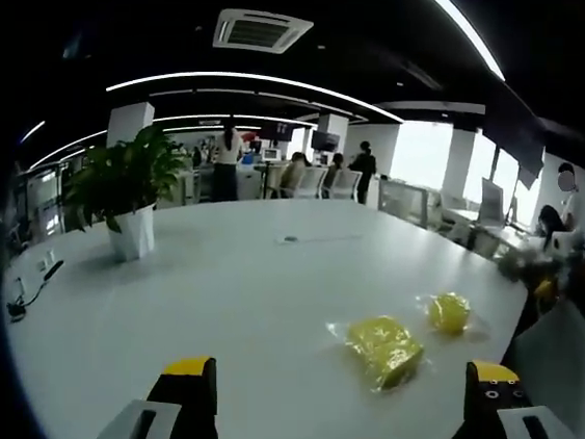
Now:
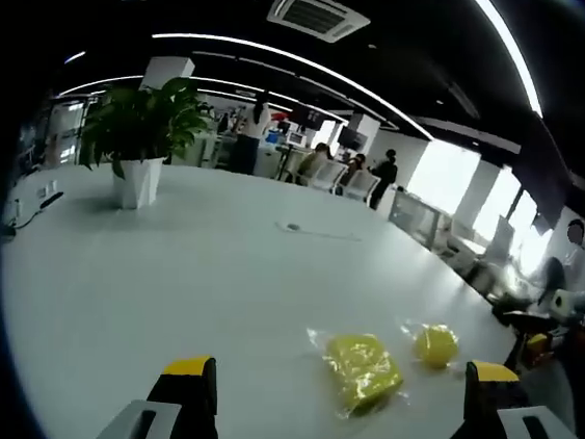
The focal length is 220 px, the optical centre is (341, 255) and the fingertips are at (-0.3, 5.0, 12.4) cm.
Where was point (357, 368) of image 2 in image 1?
[378, 346]
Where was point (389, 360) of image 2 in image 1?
[407, 334]
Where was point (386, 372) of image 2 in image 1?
[406, 344]
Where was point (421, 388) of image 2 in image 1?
[442, 354]
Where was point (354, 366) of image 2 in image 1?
[376, 345]
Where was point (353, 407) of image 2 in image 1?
[383, 380]
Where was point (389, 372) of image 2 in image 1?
[409, 344]
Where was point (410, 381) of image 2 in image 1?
[431, 349]
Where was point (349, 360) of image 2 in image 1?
[370, 341]
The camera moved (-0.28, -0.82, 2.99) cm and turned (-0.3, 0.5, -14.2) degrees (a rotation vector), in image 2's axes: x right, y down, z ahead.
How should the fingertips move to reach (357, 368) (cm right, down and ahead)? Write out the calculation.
In image 1: (378, 346)
Lens distortion: too large to triangulate
Estimated depth ≈ 22.7 cm
Right of the camera ≈ 1.8 cm
Down from the camera ≈ 12.8 cm
Offset = (right, down, depth) - fingertips = (1.8, 12.8, 22.7) - (-0.3, 5.0, 12.4) = (2.1, 7.8, 10.3) cm
If I closed now, would that point be between the fingertips? no
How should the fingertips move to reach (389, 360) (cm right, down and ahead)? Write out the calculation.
In image 1: (407, 334)
Lens distortion: too large to triangulate
Estimated depth ≈ 25.2 cm
Right of the camera ≈ 6.1 cm
Down from the camera ≈ 13.3 cm
Offset = (right, down, depth) - fingertips = (6.1, 13.3, 25.2) - (-0.3, 5.0, 12.4) = (6.4, 8.3, 12.8) cm
If I closed now, would that point be between the fingertips? no
